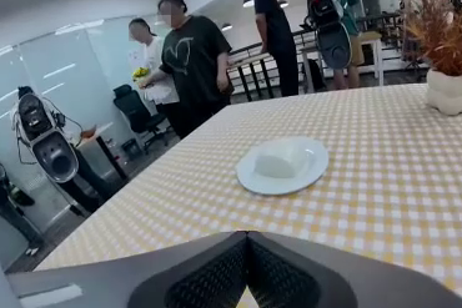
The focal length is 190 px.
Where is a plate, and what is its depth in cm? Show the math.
Location: (280, 166)
Edge pixels: (237, 165), (327, 165)
Size in pixels = 327 - 237 = 90 px
Actual size ~ 16.0 cm
Depth = focal length * actual size / size in pixels = 190 * 16.0 / 90 = 33.8 cm
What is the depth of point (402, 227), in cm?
15.4
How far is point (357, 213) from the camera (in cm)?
19.1
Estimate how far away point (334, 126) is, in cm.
38.3
